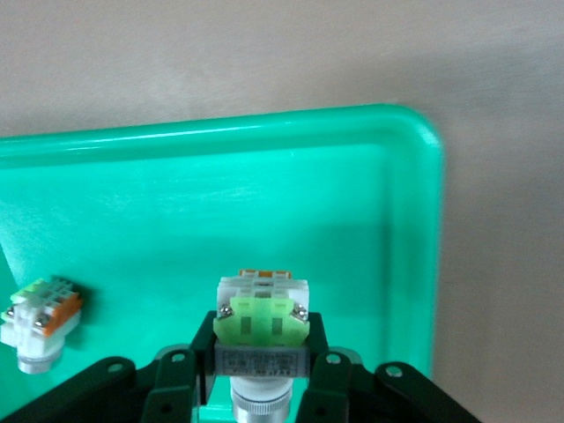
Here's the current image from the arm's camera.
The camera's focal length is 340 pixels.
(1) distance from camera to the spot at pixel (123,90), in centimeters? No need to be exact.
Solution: 20 centimeters
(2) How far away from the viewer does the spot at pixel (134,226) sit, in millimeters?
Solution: 225 millimeters
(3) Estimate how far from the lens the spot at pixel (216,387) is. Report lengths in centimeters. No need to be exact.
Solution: 26 centimeters
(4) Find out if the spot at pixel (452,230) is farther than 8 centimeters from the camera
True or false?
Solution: true
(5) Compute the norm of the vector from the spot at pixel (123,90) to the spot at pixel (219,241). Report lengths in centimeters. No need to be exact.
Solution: 11 centimeters
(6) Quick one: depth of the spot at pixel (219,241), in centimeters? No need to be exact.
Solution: 22 centimeters
